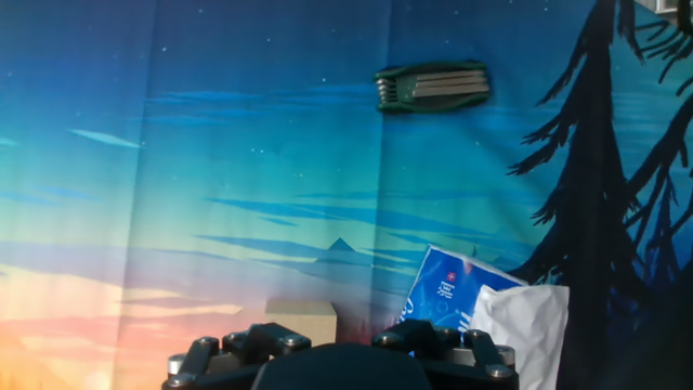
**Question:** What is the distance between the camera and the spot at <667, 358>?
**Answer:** 49.5 cm

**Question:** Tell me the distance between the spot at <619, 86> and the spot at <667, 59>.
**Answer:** 6.3 cm

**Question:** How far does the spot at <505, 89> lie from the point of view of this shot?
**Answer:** 47.9 cm

